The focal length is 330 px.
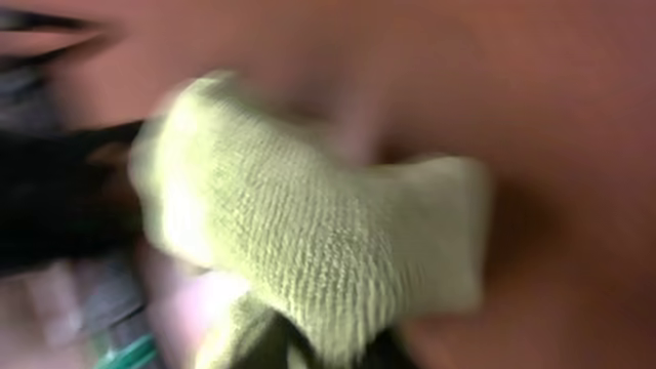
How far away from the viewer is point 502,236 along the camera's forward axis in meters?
0.249

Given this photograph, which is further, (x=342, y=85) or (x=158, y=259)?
(x=158, y=259)

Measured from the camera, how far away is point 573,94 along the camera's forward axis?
0.244 m

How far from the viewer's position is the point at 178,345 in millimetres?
312

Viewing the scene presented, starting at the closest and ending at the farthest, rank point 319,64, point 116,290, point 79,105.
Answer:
point 319,64 → point 116,290 → point 79,105

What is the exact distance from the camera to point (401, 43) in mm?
279

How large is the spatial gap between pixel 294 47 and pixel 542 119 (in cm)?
21.3

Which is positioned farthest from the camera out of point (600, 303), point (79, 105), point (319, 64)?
point (79, 105)

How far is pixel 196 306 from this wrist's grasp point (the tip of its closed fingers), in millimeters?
259

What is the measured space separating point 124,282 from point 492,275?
1.092ft

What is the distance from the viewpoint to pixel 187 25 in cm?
33.6

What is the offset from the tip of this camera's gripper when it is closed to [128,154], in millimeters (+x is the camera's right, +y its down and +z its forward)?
(-129, -54, 123)

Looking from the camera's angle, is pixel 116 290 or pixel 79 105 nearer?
pixel 116 290

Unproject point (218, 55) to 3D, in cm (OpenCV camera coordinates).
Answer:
(-10.4, -12.4, 32.4)

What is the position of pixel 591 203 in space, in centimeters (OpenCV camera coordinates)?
(19.2, 1.5, 23.6)

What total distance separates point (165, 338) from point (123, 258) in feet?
0.293

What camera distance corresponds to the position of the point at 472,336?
25.0 centimetres

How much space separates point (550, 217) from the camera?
0.242 m

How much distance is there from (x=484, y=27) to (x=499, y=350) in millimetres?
249

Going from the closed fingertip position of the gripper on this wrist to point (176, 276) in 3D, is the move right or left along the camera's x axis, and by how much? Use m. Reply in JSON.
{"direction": "left", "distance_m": 0.142}

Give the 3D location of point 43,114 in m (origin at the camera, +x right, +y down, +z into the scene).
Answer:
(-0.324, -0.079, 0.379)

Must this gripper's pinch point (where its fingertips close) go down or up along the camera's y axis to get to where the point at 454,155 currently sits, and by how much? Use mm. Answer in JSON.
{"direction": "up", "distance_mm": 57}

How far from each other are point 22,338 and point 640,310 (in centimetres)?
52.0

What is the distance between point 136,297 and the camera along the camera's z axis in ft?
1.058

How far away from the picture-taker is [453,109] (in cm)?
26.5

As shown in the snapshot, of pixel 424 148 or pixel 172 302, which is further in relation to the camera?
pixel 172 302

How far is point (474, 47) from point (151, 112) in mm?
309
